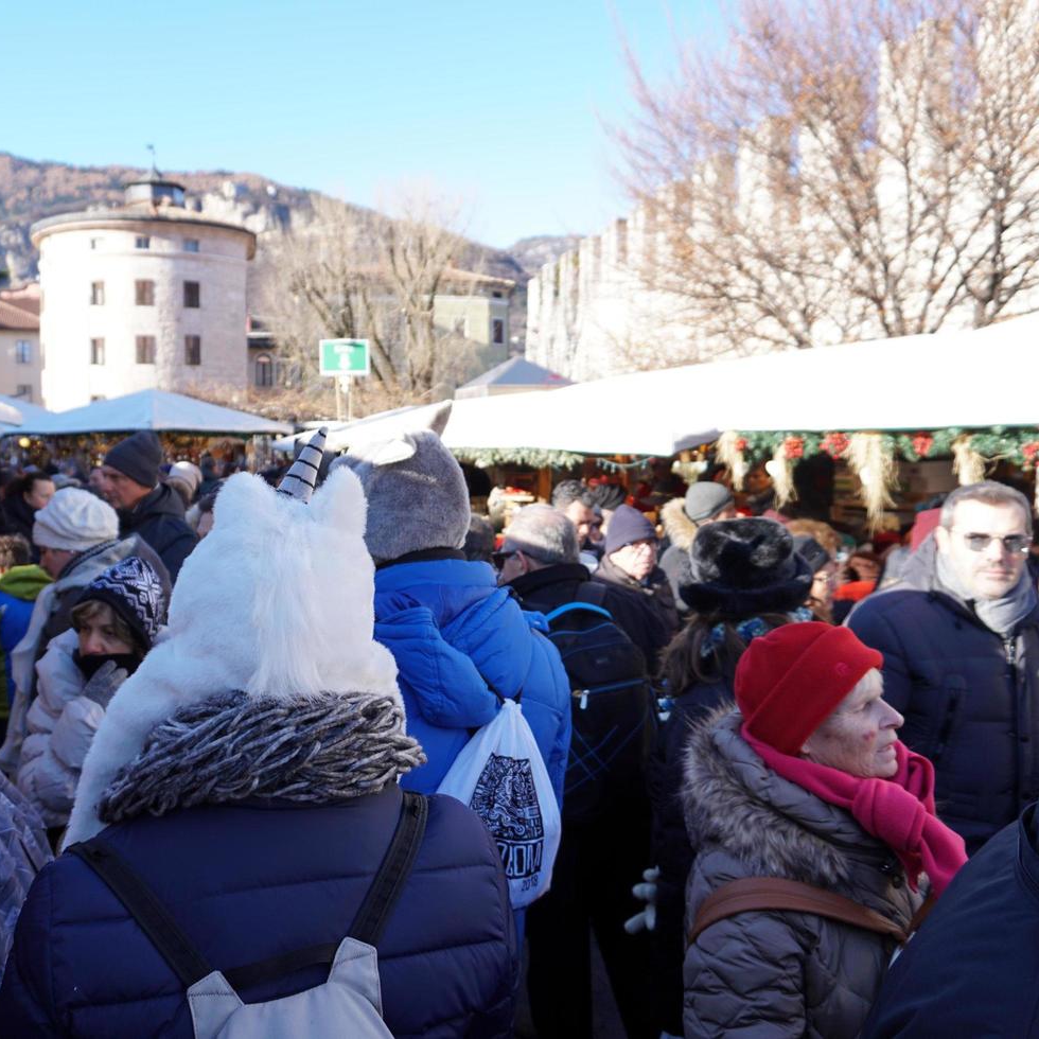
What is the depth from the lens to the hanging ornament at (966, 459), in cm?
515.2
